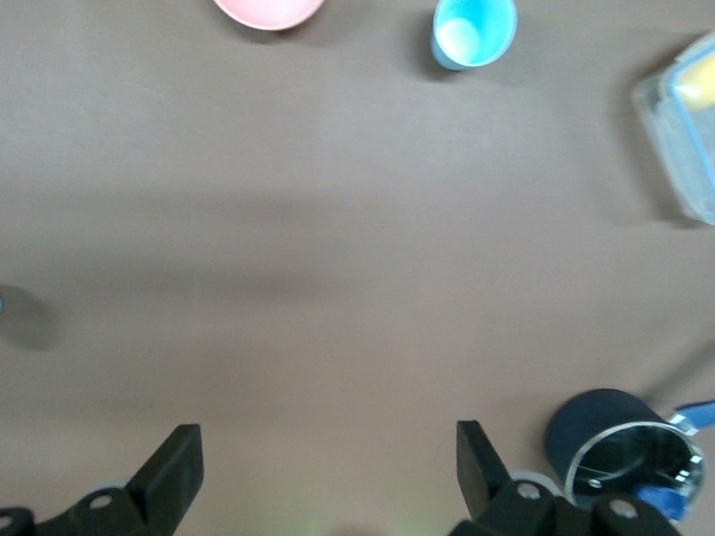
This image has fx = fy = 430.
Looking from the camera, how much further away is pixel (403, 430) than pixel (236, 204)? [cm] 8.3 cm.
